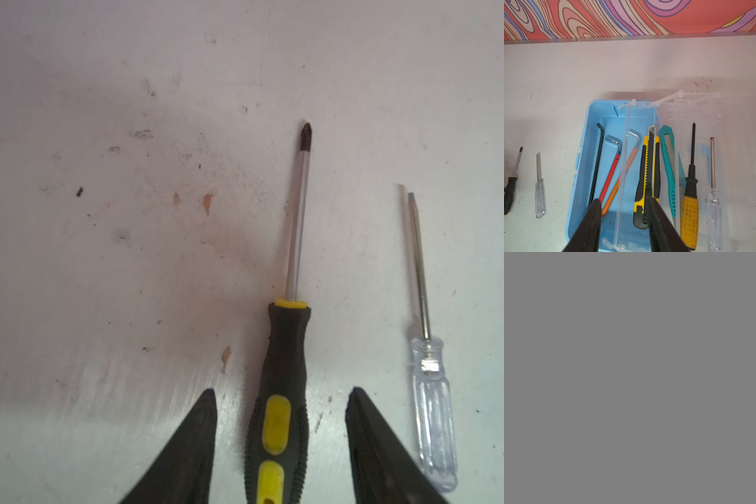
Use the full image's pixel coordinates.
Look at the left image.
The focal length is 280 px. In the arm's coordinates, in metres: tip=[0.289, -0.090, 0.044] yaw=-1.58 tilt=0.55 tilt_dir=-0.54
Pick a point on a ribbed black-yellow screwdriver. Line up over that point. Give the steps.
Ribbed black-yellow screwdriver: pixel (286, 340)
Spot straight below the gripper: (261, 380)
Error right in the image ≈ 0.010 m
Error up in the image ≈ 0.014 m
Image right, in the arm's axes = (cos(yaw), sin(yaw)) = (cos(-1.58), sin(-1.58)) = (-0.009, -1.000)
Image up, in the arm's axes = (-sin(yaw), cos(yaw)) = (1.000, -0.009)
Move = error right × image right + error up × image up = 0.010 × (-0.009, -1.000) + 0.014 × (1.000, -0.009) = (0.014, -0.010) m
Goal = tip + move = (0.289, -0.090) + (0.014, -0.010) = (0.303, -0.100) m
Length of the move = √(0.014² + (-0.010)²) = 0.017 m
Lined up already (within 0.02 m)? 0.017 < 0.02, so yes
